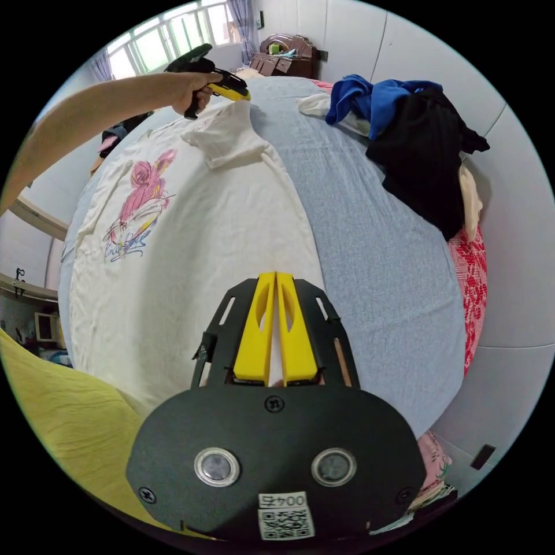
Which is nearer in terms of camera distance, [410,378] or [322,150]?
[410,378]

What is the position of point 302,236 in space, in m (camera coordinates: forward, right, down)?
(0.201, 0.030, -0.058)

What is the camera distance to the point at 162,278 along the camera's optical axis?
0.661 ft

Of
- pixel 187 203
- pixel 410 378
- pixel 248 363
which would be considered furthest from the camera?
pixel 187 203

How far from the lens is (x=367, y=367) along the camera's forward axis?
0.567ft

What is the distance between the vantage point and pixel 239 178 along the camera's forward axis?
226 mm

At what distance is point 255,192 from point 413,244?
262mm

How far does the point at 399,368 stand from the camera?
169mm

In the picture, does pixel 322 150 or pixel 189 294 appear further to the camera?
pixel 322 150

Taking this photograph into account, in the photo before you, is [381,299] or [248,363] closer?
[248,363]

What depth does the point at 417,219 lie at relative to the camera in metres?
0.208

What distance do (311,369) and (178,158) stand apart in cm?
43.0

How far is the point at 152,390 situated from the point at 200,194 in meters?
0.326

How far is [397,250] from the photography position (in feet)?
0.654

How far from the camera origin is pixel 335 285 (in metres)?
0.193

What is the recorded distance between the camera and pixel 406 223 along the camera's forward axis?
20.7 cm

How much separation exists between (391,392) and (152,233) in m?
0.449

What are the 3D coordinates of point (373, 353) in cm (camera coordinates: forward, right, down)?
(17.6, 12.3, 9.3)

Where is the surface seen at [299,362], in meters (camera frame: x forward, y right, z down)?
(0.065, 0.009, 0.035)

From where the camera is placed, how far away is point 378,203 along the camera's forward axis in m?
0.214

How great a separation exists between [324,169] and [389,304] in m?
0.237

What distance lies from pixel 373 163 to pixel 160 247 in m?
0.409

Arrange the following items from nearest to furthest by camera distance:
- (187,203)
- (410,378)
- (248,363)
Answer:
(248,363), (410,378), (187,203)
